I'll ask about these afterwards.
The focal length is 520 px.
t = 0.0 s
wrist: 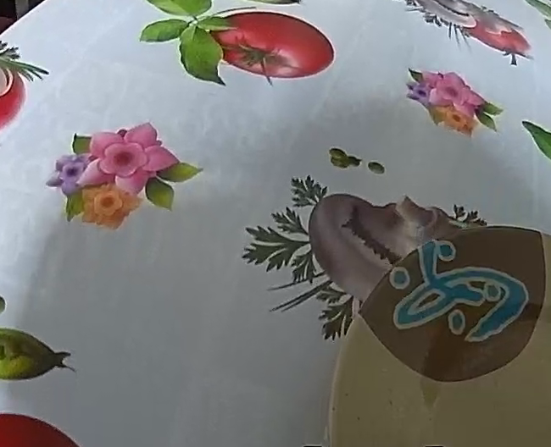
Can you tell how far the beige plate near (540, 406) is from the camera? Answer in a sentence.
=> The range from the camera to the beige plate near (540, 406) is 140 millimetres.
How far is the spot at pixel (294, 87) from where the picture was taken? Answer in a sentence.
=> The spot at pixel (294, 87) has a depth from the camera of 255 millimetres.
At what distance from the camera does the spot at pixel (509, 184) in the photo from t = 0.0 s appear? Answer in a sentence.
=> In camera coordinates, the spot at pixel (509, 184) in the photo from t = 0.0 s has a depth of 245 millimetres.
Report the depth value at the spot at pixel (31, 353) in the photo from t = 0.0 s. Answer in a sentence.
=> The picture puts the spot at pixel (31, 353) in the photo from t = 0.0 s at a depth of 154 millimetres.
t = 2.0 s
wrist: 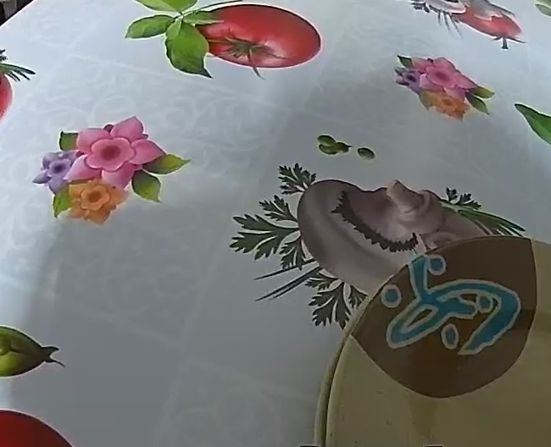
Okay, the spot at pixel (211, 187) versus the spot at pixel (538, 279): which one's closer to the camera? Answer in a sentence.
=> In the comparison between the spot at pixel (211, 187) and the spot at pixel (538, 279), the closer to the camera is the spot at pixel (538, 279).
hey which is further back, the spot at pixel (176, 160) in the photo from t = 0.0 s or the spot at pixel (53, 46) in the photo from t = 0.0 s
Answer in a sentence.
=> Between the spot at pixel (176, 160) in the photo from t = 0.0 s and the spot at pixel (53, 46) in the photo from t = 0.0 s, the object deeper in the scene is the spot at pixel (53, 46) in the photo from t = 0.0 s.
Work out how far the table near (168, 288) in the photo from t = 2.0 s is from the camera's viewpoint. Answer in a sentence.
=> The table near (168, 288) in the photo from t = 2.0 s appears at a camera distance of 173 millimetres.
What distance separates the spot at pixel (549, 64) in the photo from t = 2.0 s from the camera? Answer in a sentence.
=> The spot at pixel (549, 64) in the photo from t = 2.0 s sits 329 millimetres from the camera.
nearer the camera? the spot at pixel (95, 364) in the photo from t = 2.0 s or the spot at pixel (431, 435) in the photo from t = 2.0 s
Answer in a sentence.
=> For the spot at pixel (95, 364) in the photo from t = 2.0 s versus the spot at pixel (431, 435) in the photo from t = 2.0 s, closer to the camera is the spot at pixel (431, 435) in the photo from t = 2.0 s.
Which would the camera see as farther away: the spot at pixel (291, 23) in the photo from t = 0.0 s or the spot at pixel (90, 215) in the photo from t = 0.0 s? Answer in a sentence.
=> Of the spot at pixel (291, 23) in the photo from t = 0.0 s and the spot at pixel (90, 215) in the photo from t = 0.0 s, the more distant from the viewpoint is the spot at pixel (291, 23) in the photo from t = 0.0 s.
